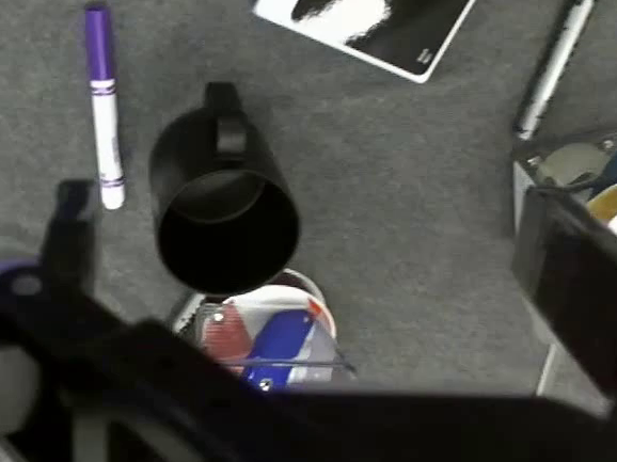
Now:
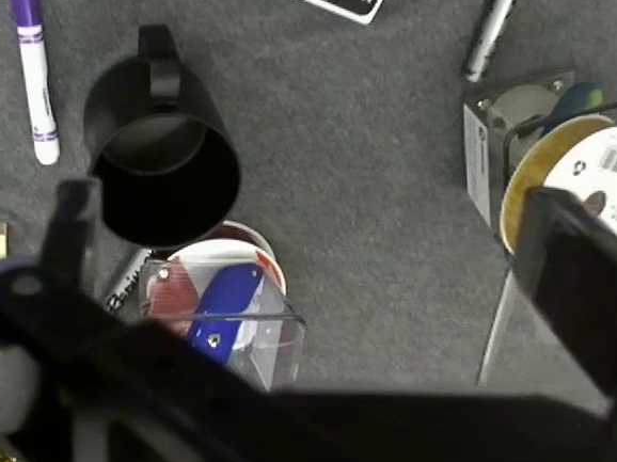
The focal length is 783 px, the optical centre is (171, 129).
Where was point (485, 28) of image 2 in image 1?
[537, 88]
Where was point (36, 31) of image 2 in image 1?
[109, 84]
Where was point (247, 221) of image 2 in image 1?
[300, 268]
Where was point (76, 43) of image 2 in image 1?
[145, 96]
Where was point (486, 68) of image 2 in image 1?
[537, 127]
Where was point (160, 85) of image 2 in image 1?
[227, 142]
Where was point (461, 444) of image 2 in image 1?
on the gripper
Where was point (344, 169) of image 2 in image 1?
[397, 219]
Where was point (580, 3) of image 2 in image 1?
out of view
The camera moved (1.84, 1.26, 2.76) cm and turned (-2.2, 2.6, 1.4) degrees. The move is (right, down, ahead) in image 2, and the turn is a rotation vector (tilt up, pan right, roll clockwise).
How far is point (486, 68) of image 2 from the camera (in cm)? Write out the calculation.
In image 1: (537, 127)
Lens distortion: small
With the camera's turn undone = (537, 127) rotated by (2.2, -2.6, -1.4) degrees = (494, 89)
Disparity in y = 89 - 68 = 21 px
Pixels from centre = 89 - 129 = -40 px
Depth = (focal length * move down - pixels from centre * move ahead) / disparity = (783 * 1.26 - (-40) * 2.76) / 21 = (986.58 - (-110.4)) / 21 = 1096.98 / 21 = 52.2 cm
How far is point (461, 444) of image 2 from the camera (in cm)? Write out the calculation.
In image 1: it moves with the camera, so can't triangulate
Depth by eye ≈ 8.8 cm
